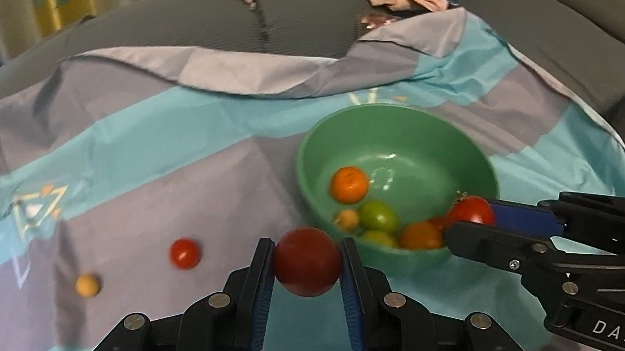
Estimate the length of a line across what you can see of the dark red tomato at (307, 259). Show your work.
Real size ≈ 2.8 cm
Endpoints: (307, 226), (307, 297)
Apparent size = 297 - 226 = 71 px
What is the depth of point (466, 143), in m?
0.29
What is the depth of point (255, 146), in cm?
34.5
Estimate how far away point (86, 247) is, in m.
0.26
